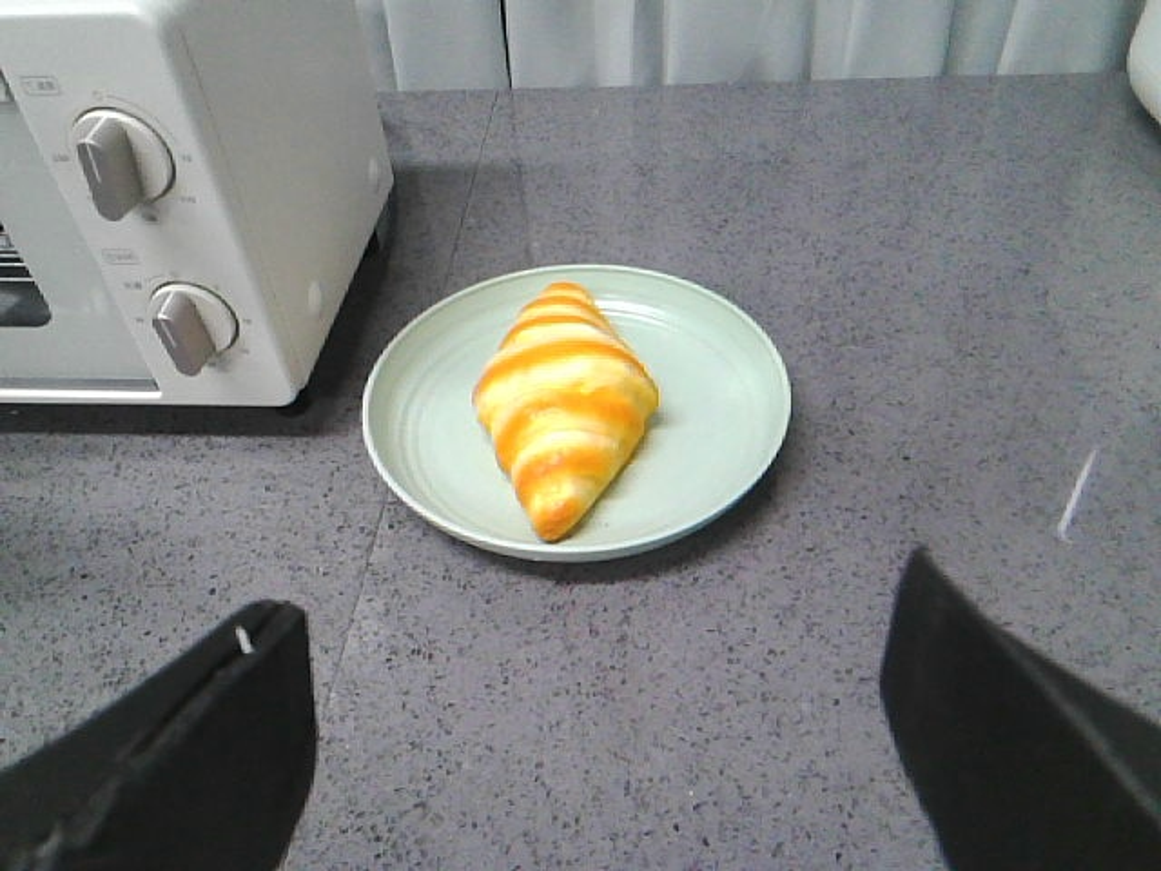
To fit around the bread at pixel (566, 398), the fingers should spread 0.075 m.
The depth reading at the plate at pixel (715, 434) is 0.417 m.
